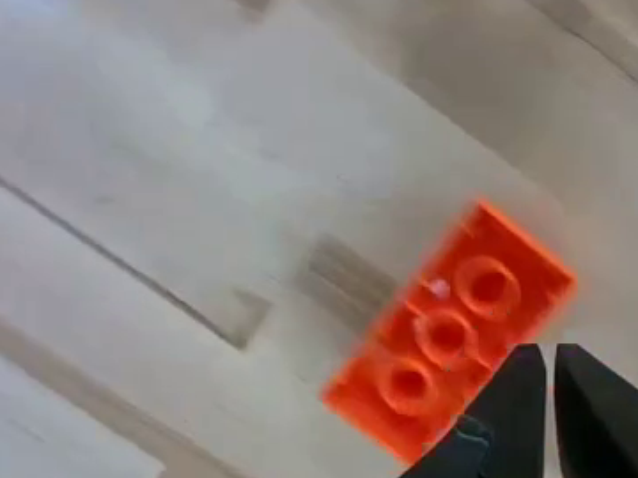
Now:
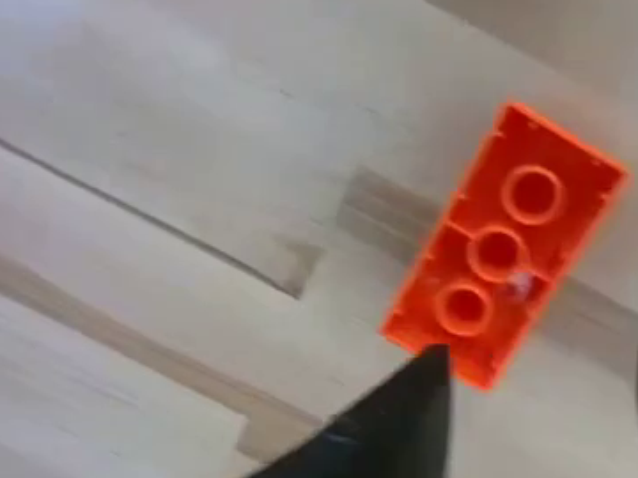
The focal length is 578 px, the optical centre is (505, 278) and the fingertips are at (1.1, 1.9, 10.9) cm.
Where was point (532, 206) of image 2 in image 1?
[485, 297]
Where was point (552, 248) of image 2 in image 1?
[498, 338]
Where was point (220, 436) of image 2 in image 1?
out of view
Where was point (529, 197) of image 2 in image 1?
[483, 288]
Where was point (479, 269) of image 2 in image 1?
[427, 350]
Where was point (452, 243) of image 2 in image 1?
[405, 321]
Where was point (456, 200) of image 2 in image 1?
[414, 281]
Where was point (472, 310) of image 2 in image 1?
[415, 389]
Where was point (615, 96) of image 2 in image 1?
[577, 207]
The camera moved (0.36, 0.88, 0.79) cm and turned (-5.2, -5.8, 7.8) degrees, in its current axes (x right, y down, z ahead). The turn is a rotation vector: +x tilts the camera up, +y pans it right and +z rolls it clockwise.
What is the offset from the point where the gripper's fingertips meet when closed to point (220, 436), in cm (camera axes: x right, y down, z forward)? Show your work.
Same point in image 1: out of view, so can't triangulate
Estimated depth ~ 18.1 cm
Right of the camera = (x - centre x) * depth / focal length = (220 - 505) * 18.1 / 578 = -8.9 cm
Down from the camera = (y - centre y) * depth / focal length = (436 - 278) * 18.1 / 578 = 4.9 cm
From the fingertips = (right, down, depth) - fingertips = (-8.9, 4.9, 18.1) - (1.1, 1.9, 10.9) = (-10.0, 3.0, 7.2) cm
Between the fingers? no
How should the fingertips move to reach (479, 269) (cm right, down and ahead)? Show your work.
Same point in image 1: (427, 350)
Lens distortion: small
Without the rotation = (427, 350) rotated by (5.2, 5.8, -7.8) degrees = (493, 303)
Shift in y = 303 - 269 = 34 px
Pixels from centre = 303 - 278 = 25 px
Depth = (focal length * move down - pixels from centre * move ahead) / shift = (578 * 0.88 - 25 * 0.79) / 34 = (508.64 - 19.75) / 34 = 488.89 / 34 = 14.4 cm
Right of the camera = (x - centre x) * depth / focal length = (479 - 505) * 14.4 / 578 = -0.6 cm
Down from the camera = (y - centre y) * depth / focal length = (269 - 278) * 14.4 / 578 = -0.2 cm
From the fingertips = (right, down, depth) - fingertips = (-0.6, -0.2, 14.4) - (1.1, 1.9, 10.9) = (-1.7, -2.1, 3.5) cm
Between the fingers? no
